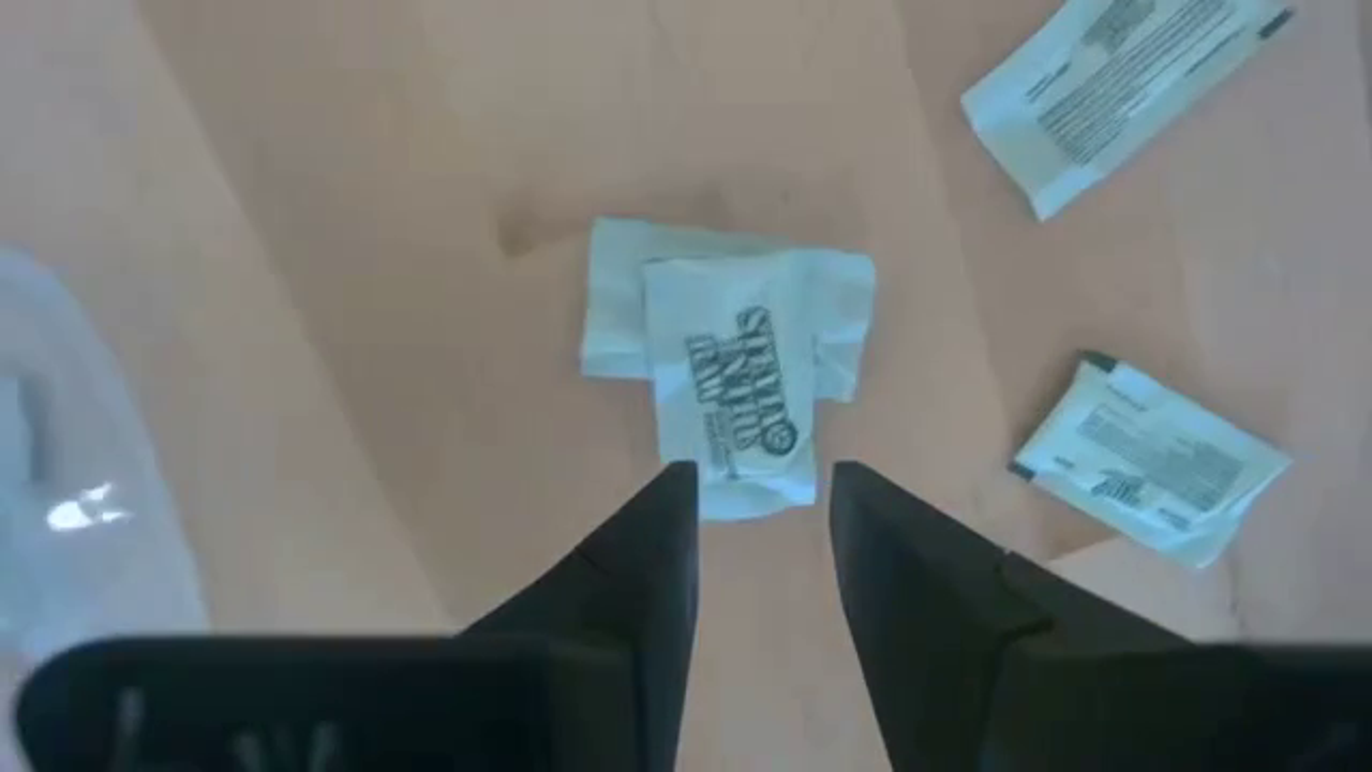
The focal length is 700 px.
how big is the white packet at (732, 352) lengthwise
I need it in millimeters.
57

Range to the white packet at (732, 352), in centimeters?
14.6

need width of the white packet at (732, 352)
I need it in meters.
0.034

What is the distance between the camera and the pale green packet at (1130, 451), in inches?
6.5

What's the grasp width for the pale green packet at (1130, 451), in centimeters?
3.4

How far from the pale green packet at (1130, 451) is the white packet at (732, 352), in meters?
0.101

